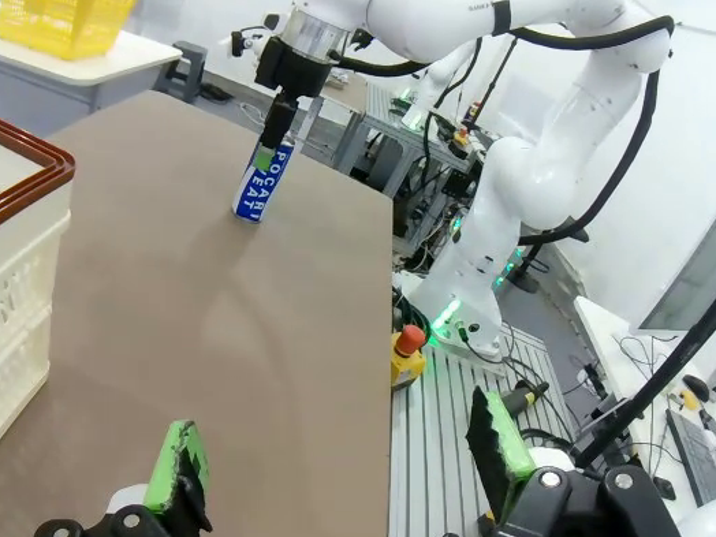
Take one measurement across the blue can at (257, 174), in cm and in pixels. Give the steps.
Physical size: about 4.9 cm
Endpoints: (246, 169), (277, 184)
Size in the image = sqrt((277 - 246)^2 + (184 - 169)^2) = 34 px
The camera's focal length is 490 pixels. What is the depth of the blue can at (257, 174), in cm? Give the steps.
Depth = focal length * physical size / size in the image = 490 * 4.9 / 34 = 70.6 cm
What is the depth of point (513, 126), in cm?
273.0
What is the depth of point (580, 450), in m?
0.820
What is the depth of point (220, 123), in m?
0.994
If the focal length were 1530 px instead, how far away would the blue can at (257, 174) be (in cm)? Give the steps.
Depth = focal length * physical size / size in the image = 1530 * 4.9 / 34 = 220.5 cm
